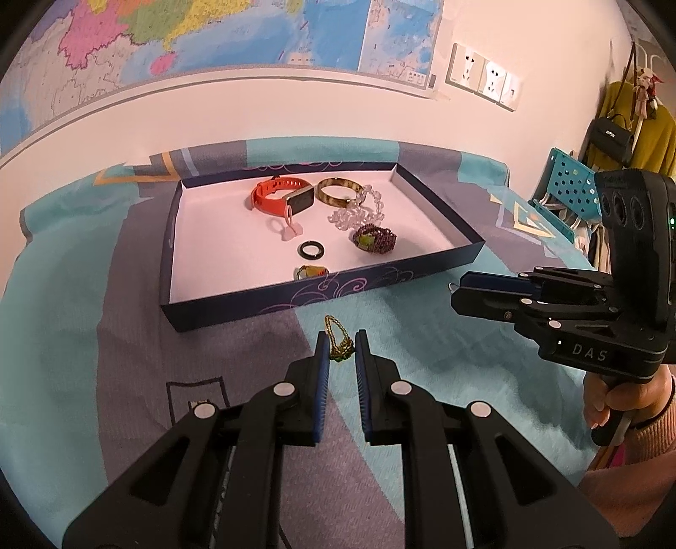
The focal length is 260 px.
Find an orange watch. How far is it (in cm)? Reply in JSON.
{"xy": [301, 199], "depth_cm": 26.4}
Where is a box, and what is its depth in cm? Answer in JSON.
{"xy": [226, 265], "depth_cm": 20.7}
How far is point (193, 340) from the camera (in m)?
0.156
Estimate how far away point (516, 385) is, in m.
0.164
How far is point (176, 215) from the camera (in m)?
0.220
